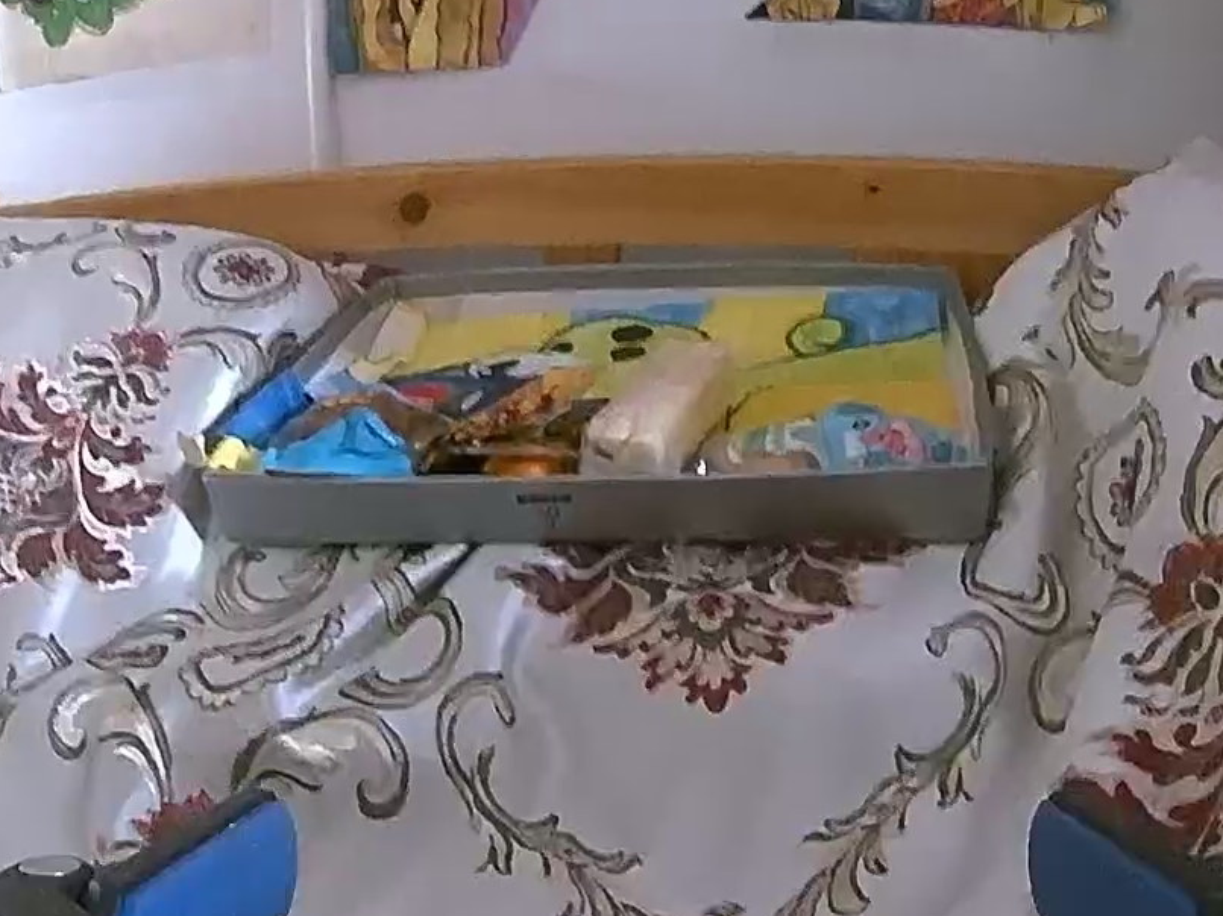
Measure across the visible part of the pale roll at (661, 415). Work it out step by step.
Real size ~ 4.3 cm
Endpoints: (621, 383), (698, 445)
Size in the image = sqrt((698 - 621)**2 + (445 - 383)**2) = 99 px
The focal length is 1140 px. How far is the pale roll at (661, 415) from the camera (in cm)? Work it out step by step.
Depth = focal length * real size / size in the image = 1140 * 4.3 / 99 = 49.5 cm
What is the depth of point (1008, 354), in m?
0.517
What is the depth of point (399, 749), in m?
0.396
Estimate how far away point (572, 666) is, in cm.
42.5
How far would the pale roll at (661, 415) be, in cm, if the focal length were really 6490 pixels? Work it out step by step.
Depth = focal length * real size / size in the image = 6490 * 4.3 / 99 = 281.9 cm
